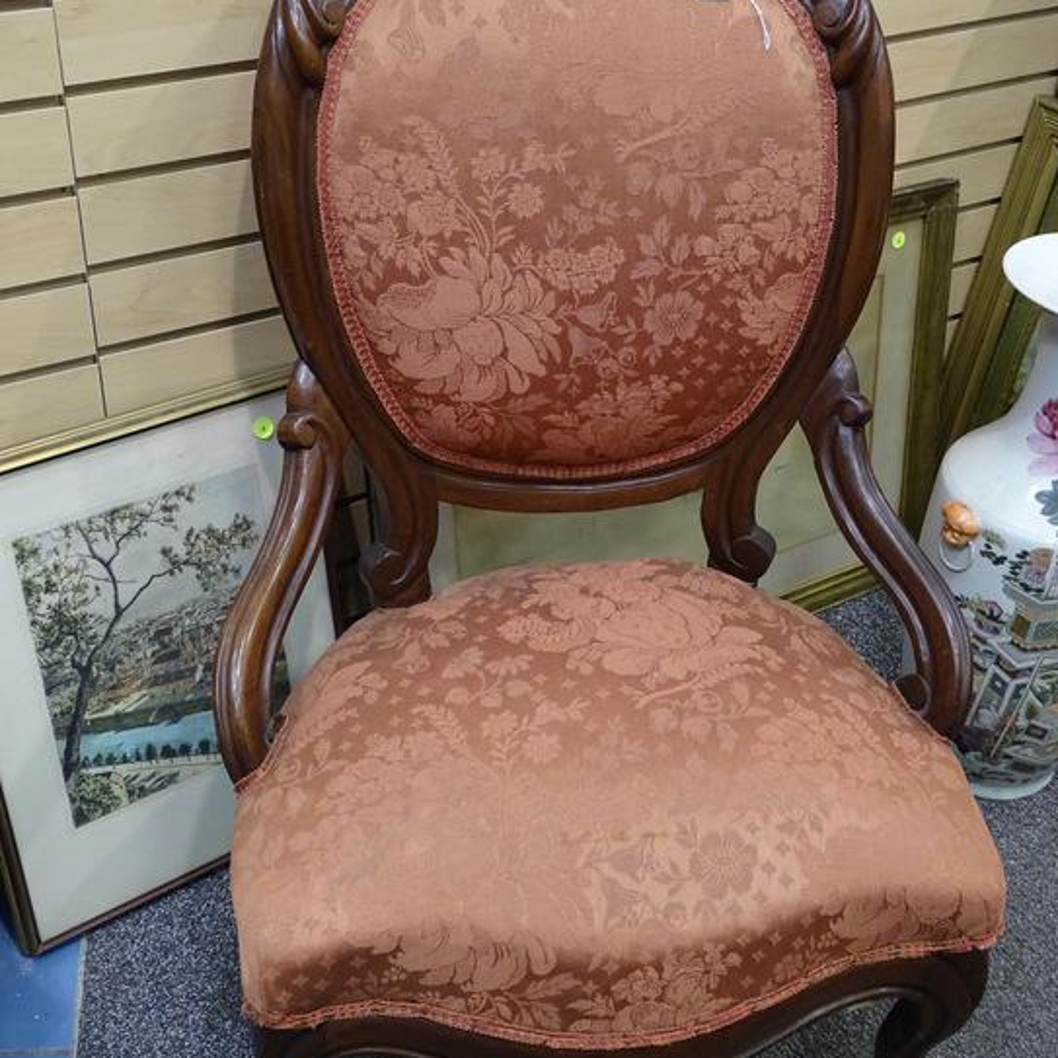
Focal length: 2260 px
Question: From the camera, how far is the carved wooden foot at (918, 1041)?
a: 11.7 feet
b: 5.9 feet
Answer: b

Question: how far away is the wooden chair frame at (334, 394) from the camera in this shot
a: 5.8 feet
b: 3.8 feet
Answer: a

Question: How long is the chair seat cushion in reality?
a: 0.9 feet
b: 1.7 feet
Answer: b

